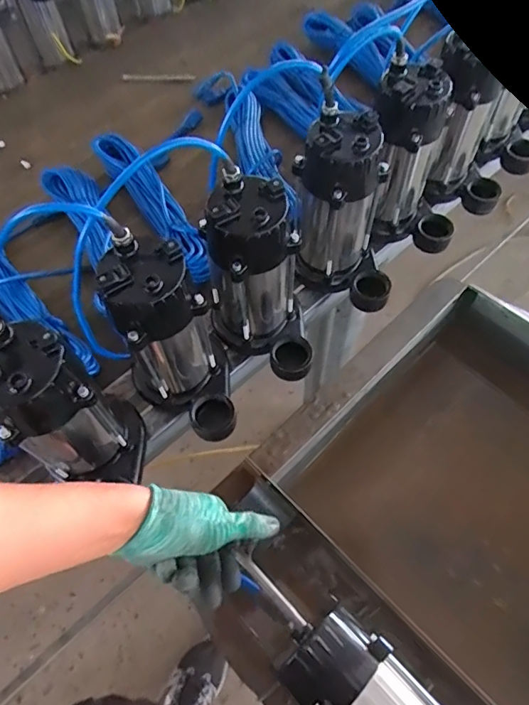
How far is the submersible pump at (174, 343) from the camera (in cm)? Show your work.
Edge pixels: (115, 221), (204, 440)
Actual size ≈ 26.4 cm
Apparent size = sqrt((204 - 115)^2 + (440 - 221)^2) = 236 px
Focal length ≈ 490 px
Distance from the camera = focal length * actual size / apparent size = 490 * 26.4 / 236 = 54.8 cm
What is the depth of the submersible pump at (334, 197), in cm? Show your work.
Edge pixels: (349, 112), (357, 309)
Actual size ≈ 25.7 cm
Apparent size = sqrt((357 - 349)^2 + (309 - 112)^2) = 197 px
Distance from the camera = focal length * actual size / apparent size = 490 * 25.7 / 197 = 63.9 cm
